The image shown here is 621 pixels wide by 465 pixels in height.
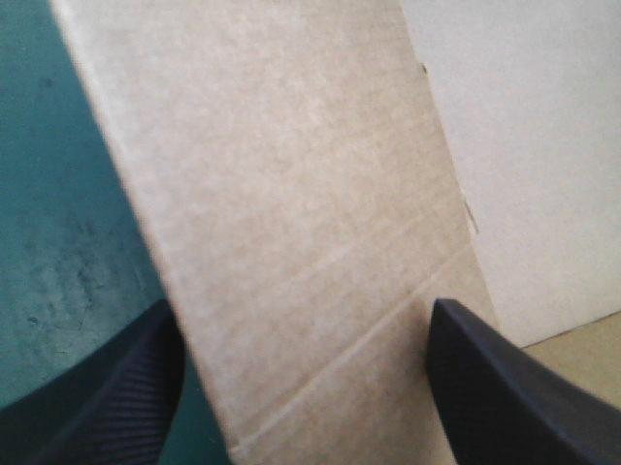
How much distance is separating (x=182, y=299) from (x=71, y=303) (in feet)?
0.445

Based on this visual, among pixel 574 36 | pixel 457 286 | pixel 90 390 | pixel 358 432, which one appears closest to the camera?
pixel 90 390

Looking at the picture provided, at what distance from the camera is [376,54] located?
0.457 feet

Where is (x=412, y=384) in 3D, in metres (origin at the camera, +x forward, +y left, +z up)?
(0.122, -0.027, -0.044)

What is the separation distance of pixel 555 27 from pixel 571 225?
0.079 metres

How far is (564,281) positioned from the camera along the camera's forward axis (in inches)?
7.80

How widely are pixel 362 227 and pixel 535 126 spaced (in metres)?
0.114

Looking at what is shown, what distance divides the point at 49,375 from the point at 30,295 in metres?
0.033

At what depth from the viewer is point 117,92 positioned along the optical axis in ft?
0.256

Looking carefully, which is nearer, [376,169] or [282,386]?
[282,386]

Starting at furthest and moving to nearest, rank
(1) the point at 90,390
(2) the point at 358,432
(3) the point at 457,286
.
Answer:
(3) the point at 457,286
(2) the point at 358,432
(1) the point at 90,390

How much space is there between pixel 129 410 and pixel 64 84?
142 mm

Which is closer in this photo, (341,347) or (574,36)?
(341,347)

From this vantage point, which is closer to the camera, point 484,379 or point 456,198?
point 484,379

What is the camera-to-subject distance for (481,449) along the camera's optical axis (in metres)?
0.090

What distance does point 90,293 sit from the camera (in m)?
0.193

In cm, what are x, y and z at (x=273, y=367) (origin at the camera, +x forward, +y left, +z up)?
(9.1, 0.6, -3.0)

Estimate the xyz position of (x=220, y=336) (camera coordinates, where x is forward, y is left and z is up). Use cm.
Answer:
(8.4, 1.5, -2.3)

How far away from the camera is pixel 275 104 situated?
0.339ft

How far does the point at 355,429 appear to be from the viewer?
105 mm

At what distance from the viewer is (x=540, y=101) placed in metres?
0.192

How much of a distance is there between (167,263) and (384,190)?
0.067 meters

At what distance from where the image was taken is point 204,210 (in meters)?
0.086
